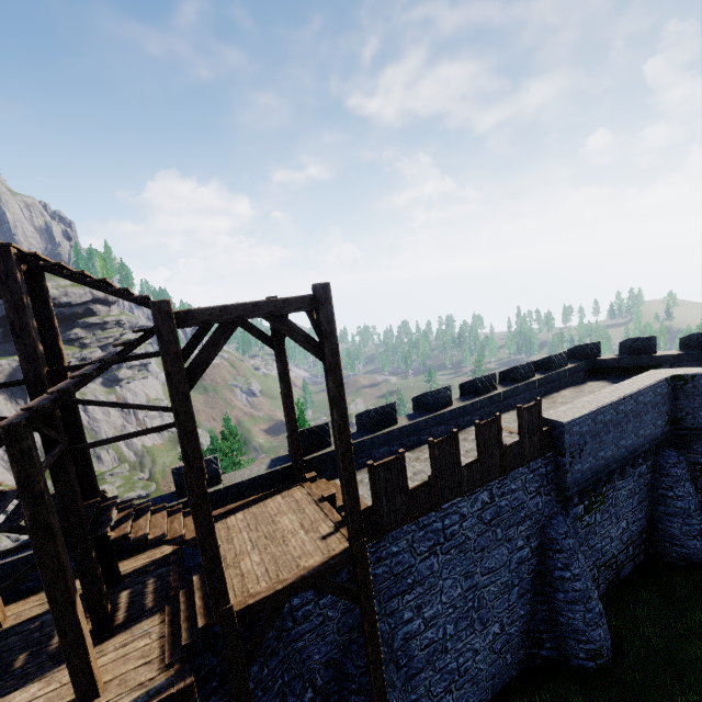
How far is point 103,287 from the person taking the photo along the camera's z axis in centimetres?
725

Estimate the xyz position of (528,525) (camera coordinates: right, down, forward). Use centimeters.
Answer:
(643, 636, 1275)

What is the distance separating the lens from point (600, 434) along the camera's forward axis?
1367 cm

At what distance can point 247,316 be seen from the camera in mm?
6520

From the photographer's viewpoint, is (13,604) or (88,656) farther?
(13,604)

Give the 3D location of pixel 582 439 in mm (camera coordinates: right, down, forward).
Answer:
(8690, 3308, 13148)

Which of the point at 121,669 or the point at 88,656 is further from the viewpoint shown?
the point at 121,669

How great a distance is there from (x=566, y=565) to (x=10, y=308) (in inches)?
697

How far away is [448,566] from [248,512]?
6.42 meters

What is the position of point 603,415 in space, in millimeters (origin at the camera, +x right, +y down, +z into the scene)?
(9854, 2501, 13680)

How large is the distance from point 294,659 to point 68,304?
285 ft

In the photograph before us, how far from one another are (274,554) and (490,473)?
23.8 ft

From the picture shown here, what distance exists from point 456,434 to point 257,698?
795cm

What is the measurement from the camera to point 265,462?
40.9 ft

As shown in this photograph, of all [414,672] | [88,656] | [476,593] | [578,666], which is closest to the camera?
[88,656]

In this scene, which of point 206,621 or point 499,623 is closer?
point 206,621

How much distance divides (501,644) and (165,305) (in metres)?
15.6

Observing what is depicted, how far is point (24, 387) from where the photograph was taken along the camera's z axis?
220 ft

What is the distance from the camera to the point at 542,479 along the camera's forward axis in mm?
12961

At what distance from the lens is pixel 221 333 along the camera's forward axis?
6.37 metres

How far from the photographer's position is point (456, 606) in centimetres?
1131

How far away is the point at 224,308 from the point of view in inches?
249

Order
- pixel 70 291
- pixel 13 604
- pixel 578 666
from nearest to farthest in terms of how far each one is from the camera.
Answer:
pixel 13 604
pixel 578 666
pixel 70 291
